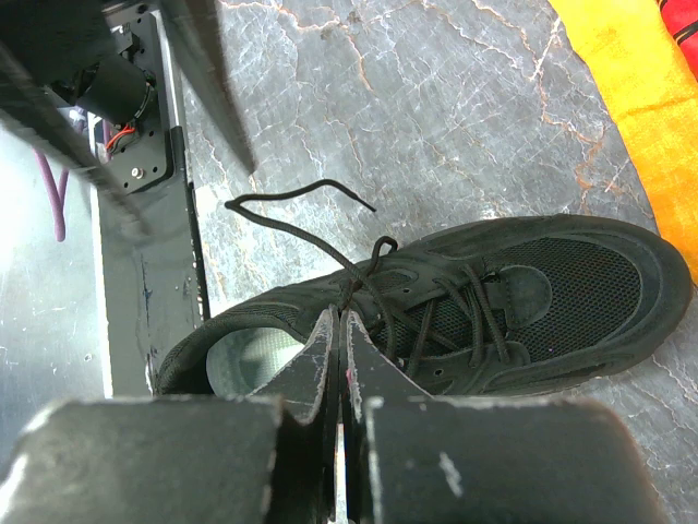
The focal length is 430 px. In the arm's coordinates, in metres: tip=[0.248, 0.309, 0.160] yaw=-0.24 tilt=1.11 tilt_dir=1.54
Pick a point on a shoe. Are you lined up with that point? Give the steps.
Shoe: pixel (531, 305)
Going straight down, the gripper lands at: (384, 328)
Offset right in the image ≈ 0.062 m
Offset up in the image ≈ 0.010 m
Image right, in the arm's axes = (cos(yaw), sin(yaw)) = (cos(-0.24), sin(-0.24)) = (0.971, -0.238)
Image up, in the arm's axes = (-sin(yaw), cos(yaw)) = (0.238, 0.971)
Move = offset right × image right + offset up × image up = 0.062 × (0.971, -0.238) + 0.010 × (0.238, 0.971) = (0.063, -0.005) m
Goal = tip + move = (0.248, 0.309) + (0.063, -0.005) = (0.311, 0.304) m
Distance to move = √(0.063² + (-0.005)²) = 0.063 m
Lined up (within 0.02 m)? 0.063 ≥ 0.02, so no
